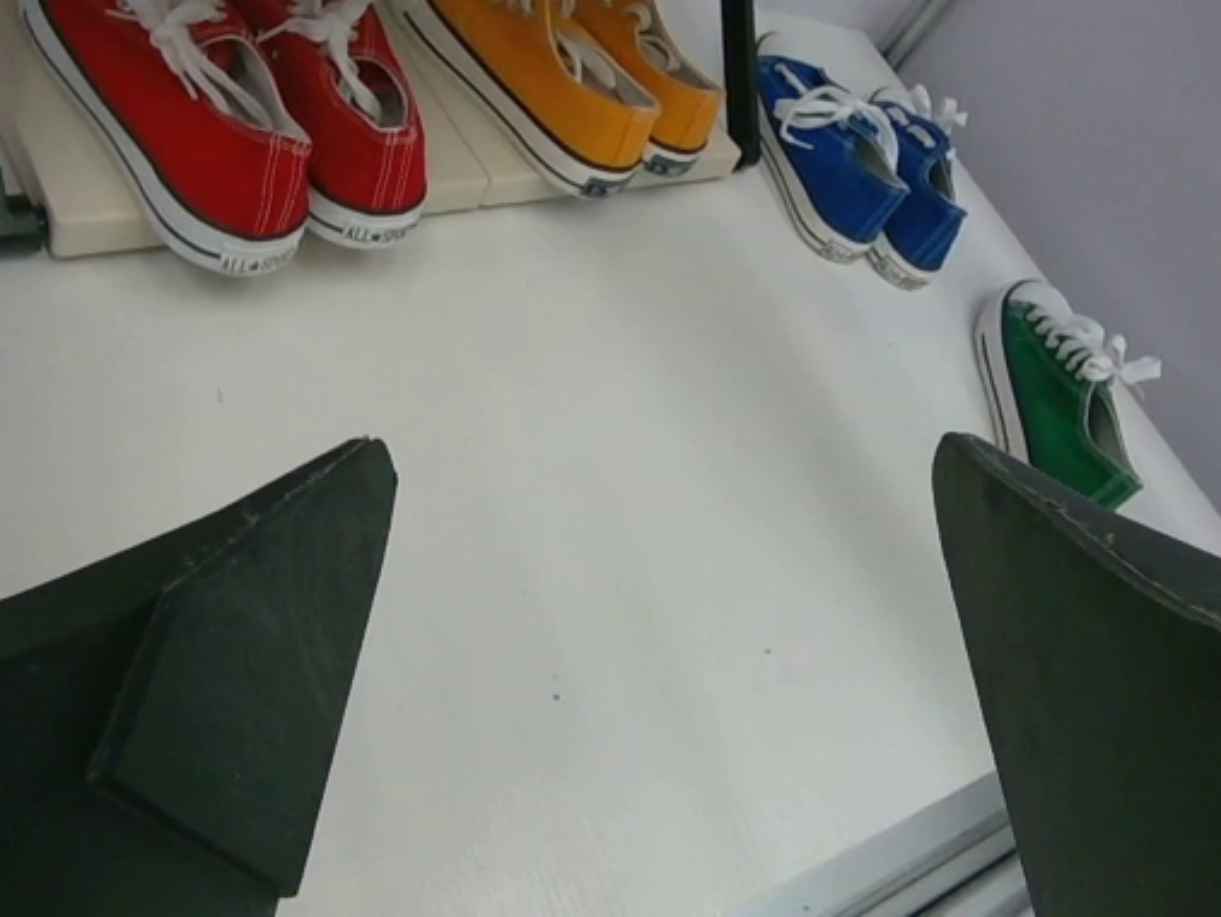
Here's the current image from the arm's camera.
> If the image is cropped to the columns between its left edge and the outer blue shoe near 831,145's center, is the green shoe near 1053,363's center inside the crop?
no
> Slicing the image top to bottom at a point between the green shoe near 1053,363 and the outer blue shoe near 831,145, would the green shoe near 1053,363 be in the right or left half?
right
